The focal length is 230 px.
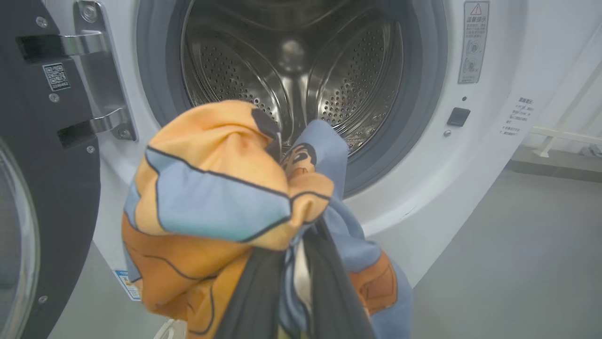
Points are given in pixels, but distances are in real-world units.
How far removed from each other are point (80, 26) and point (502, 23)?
0.407 meters

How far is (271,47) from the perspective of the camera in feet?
1.826

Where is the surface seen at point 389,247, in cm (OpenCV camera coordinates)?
(15.2, 14.3, 38.7)

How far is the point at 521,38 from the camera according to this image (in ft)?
0.727

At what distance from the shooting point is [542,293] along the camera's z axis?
60.2cm

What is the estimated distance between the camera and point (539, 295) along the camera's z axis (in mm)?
596

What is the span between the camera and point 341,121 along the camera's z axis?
2.209ft

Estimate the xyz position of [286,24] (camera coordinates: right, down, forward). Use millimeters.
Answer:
(-28, -314, 520)

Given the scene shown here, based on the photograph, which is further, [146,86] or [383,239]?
[383,239]

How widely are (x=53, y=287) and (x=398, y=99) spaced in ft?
1.415

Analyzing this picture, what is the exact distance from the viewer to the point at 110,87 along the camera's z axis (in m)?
0.236

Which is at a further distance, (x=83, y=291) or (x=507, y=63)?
(x=83, y=291)

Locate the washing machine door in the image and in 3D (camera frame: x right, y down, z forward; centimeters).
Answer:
(47, 188), at (-21.5, 2.2, 18.8)

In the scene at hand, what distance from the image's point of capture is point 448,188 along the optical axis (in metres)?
0.321

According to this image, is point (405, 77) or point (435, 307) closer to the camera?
point (405, 77)

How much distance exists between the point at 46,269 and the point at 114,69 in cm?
20.0

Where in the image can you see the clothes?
(216, 197)

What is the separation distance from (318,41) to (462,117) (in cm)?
39.1

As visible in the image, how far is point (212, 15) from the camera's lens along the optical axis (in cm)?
49.8
